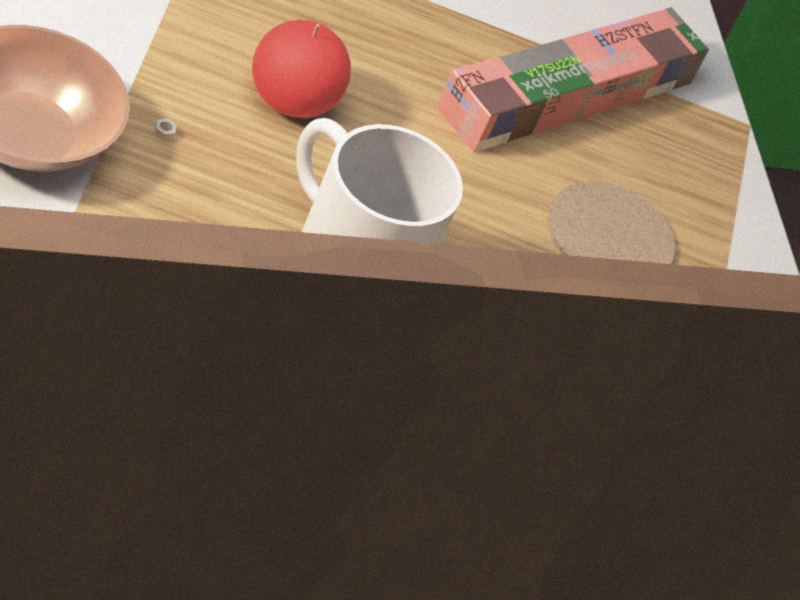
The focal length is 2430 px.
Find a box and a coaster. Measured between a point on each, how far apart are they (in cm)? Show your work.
Box: at (570, 78), depth ≈ 168.1 cm
Coaster: at (608, 224), depth ≈ 164.7 cm
Offset across the image ≈ 10.5 cm
Depth offset = 168.1 - 164.7 = 3.4 cm
Straight-line distance = sqrt(offset across the image^2 + depth offset^2) = sqrt(10.5^2 + 3.4^2) = 11.0 cm
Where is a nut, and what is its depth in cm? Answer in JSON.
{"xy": [167, 126], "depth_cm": 158.4}
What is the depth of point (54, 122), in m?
1.555
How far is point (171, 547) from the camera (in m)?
1.033
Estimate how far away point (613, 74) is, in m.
1.697
